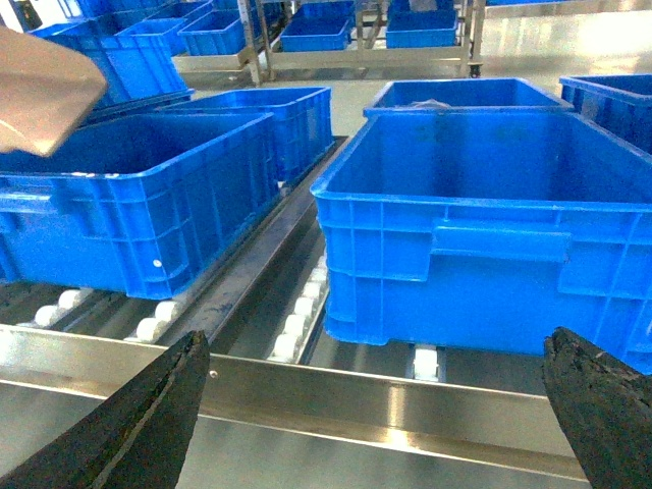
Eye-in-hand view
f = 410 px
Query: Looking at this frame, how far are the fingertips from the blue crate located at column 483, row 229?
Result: 24.6 centimetres
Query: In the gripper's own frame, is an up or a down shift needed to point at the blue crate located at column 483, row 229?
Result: down
